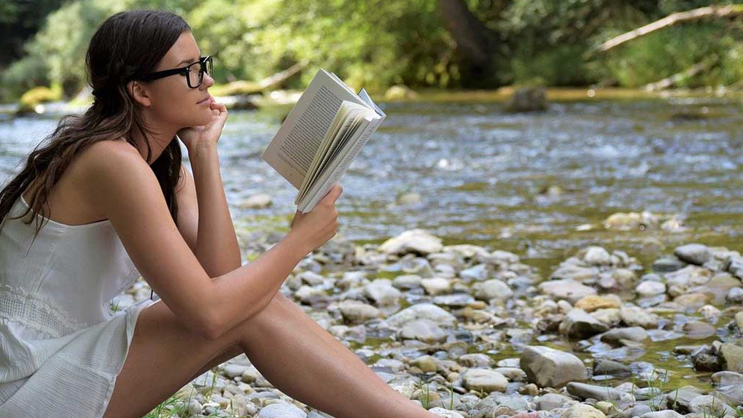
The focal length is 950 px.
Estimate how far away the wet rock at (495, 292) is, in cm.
443.8
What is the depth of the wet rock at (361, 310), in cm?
419.9
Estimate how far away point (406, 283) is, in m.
4.734
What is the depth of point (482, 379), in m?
3.199
